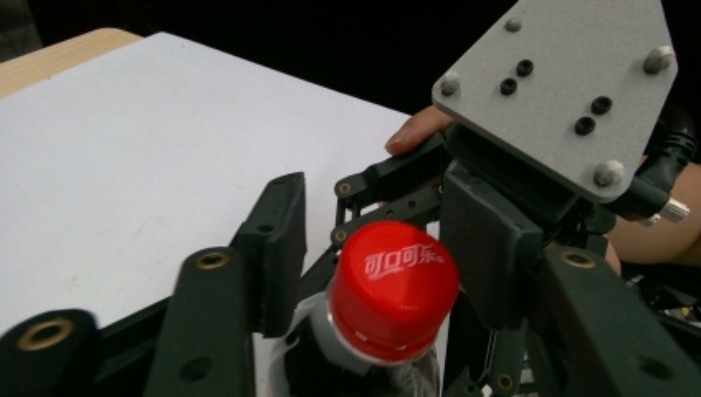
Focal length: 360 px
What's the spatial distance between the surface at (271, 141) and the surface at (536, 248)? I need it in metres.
I get 0.372 metres.
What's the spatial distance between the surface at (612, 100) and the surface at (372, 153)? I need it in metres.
I get 0.345 metres.
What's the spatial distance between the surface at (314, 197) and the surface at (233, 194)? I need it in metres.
I get 0.080 metres.
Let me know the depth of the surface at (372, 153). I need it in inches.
Approximately 17.5 inches.
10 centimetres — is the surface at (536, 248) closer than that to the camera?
yes
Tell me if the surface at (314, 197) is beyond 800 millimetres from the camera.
no
